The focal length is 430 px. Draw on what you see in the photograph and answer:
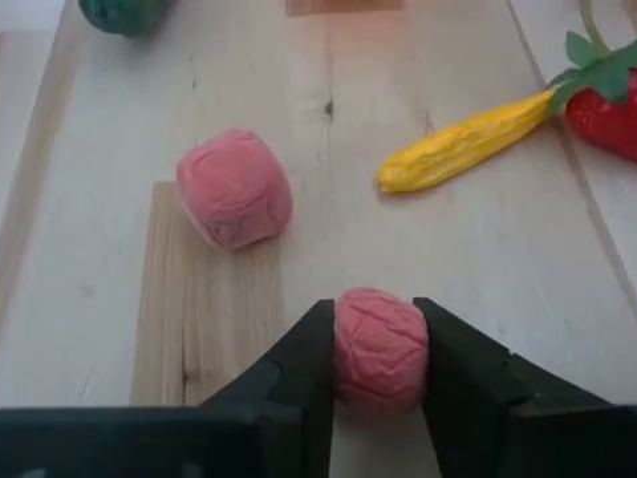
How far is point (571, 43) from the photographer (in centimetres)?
13.3

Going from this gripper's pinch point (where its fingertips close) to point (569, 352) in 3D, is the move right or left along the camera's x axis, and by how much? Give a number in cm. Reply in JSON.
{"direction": "right", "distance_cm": 5.0}

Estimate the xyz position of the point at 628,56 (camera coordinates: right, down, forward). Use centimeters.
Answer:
(8.5, -5.0, 11.5)

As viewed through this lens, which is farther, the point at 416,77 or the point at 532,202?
the point at 416,77

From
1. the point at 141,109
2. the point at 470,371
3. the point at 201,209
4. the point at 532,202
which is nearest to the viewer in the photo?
the point at 470,371

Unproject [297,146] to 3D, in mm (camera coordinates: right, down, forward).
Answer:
(-7, -30, 139)

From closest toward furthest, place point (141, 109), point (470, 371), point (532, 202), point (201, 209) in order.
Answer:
point (470, 371) → point (201, 209) → point (532, 202) → point (141, 109)

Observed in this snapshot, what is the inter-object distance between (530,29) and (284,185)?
12.1 cm

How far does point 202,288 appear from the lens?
0.118m

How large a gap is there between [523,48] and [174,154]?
0.131 m

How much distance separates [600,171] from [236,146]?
0.111 meters

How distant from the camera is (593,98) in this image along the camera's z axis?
0.396 feet

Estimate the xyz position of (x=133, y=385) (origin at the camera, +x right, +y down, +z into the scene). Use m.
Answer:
(-0.046, 0.036, 0.107)

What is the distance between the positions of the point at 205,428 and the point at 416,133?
0.123m

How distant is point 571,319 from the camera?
0.111 metres

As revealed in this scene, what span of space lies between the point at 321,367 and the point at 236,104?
0.344ft

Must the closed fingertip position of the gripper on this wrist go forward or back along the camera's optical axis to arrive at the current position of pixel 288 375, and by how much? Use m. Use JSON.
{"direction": "back", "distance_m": 0.042}

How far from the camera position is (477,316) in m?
0.112

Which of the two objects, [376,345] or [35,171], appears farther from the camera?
[35,171]

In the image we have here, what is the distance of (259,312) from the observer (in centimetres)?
11.4

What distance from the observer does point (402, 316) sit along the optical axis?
8.9 cm

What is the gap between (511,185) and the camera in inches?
5.13

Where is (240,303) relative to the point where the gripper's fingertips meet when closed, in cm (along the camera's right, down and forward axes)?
(-3.5, -0.2, 0.7)

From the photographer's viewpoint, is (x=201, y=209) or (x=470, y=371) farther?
(x=201, y=209)

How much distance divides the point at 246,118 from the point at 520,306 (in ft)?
0.335

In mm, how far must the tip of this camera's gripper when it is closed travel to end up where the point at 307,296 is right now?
19

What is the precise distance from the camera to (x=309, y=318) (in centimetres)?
9.3
